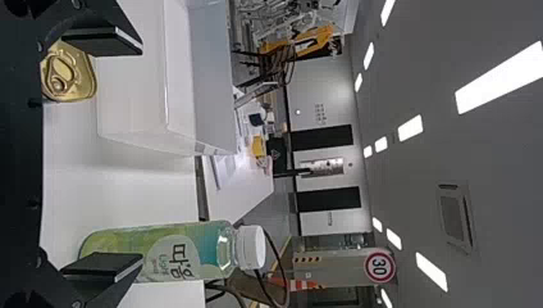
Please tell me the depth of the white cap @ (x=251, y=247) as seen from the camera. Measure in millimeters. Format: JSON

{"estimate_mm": 253}

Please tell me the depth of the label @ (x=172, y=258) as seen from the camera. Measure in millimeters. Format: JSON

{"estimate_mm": 252}

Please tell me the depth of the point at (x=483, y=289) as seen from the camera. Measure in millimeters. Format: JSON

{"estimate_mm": 3001}

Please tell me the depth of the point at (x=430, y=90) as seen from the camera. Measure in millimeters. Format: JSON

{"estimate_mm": 3799}

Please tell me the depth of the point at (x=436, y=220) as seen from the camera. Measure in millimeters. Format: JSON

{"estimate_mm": 3937}

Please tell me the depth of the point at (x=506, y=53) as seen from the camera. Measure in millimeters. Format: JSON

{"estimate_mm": 2446}

